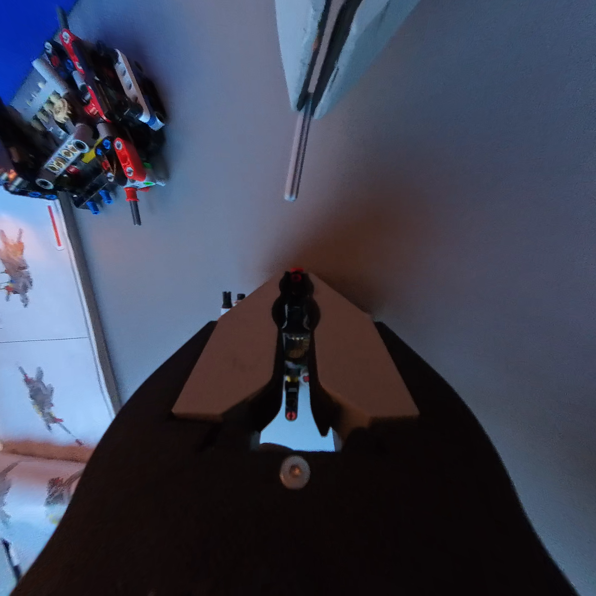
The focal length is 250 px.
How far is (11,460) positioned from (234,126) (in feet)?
1.224

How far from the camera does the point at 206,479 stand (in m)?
0.049

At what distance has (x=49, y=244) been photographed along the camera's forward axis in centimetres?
20.3

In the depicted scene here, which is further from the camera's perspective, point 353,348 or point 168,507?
point 353,348

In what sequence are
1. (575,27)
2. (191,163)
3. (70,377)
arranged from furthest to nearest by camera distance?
1. (70,377)
2. (191,163)
3. (575,27)

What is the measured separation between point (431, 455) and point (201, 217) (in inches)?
6.75

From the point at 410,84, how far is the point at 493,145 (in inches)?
1.97

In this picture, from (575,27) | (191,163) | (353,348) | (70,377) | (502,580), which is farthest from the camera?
(70,377)

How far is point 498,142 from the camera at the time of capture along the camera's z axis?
0.389ft

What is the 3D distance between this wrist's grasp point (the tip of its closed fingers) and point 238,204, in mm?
59

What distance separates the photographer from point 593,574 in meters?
0.140

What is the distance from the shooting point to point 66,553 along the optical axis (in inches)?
1.69

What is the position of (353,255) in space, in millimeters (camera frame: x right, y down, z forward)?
(32, -25, 146)

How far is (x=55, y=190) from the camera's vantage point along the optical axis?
16.4 cm

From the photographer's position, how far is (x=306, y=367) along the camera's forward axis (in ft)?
0.465

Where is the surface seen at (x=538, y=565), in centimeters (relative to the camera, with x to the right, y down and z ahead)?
(4.0, 4.5, 4.2)

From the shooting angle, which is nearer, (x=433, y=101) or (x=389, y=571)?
(x=389, y=571)

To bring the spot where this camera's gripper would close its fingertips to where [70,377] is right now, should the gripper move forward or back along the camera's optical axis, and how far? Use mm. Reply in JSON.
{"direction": "forward", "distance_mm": 71}

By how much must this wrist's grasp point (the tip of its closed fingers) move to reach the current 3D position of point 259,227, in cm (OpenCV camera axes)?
(-2.4, -3.0, 0.6)

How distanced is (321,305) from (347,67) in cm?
7.8

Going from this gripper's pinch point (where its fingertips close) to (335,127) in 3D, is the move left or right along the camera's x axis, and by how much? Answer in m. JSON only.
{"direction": "right", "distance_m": 0.021}

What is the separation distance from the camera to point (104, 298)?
0.204 meters

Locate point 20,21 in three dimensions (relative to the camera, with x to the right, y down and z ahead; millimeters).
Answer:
(-175, -174, 157)

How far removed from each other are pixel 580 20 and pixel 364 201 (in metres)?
0.107

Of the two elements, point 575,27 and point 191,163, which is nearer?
point 575,27

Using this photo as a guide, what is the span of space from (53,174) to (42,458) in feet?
0.900

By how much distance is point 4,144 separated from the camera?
0.456 feet
